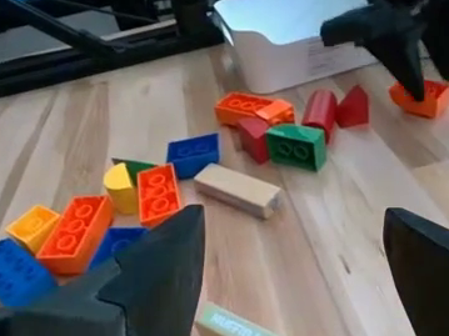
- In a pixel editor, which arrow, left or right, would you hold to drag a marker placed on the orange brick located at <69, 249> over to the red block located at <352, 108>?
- Right
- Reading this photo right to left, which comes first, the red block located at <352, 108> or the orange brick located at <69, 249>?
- The red block
